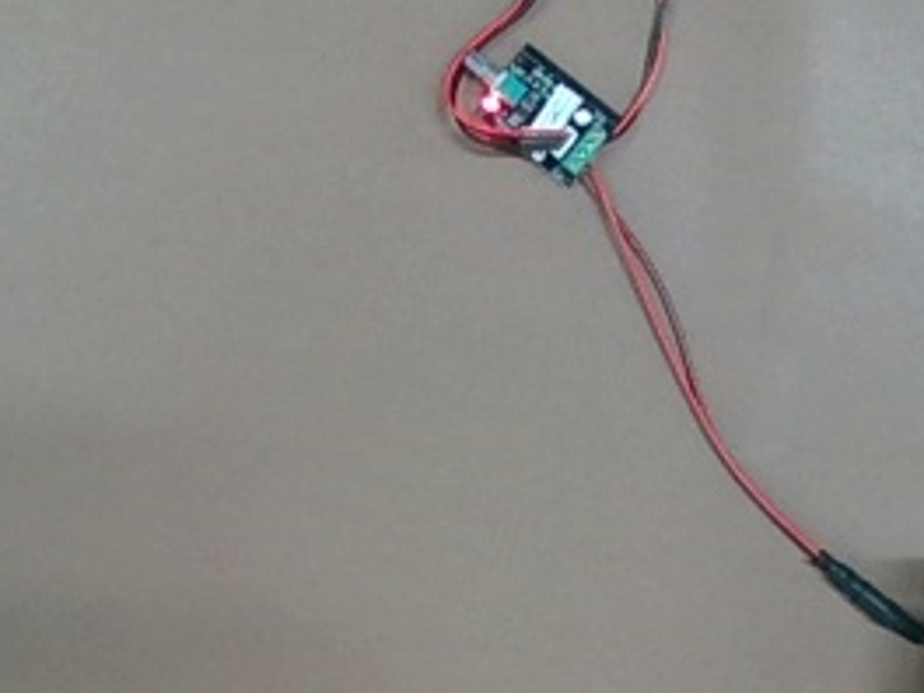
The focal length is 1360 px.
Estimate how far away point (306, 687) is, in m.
0.594
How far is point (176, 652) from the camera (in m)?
0.592
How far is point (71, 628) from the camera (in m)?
0.591
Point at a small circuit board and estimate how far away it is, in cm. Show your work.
Pixel: (537, 99)
Edges: (497, 75), (593, 152)
Size in pixels = √((593 − 497)² + (152 − 75)²) = 123 px
True size ≈ 4.9 cm
Depth = focal length × true size / size in pixels = 1360 × 4.9 / 123 = 54.2 cm
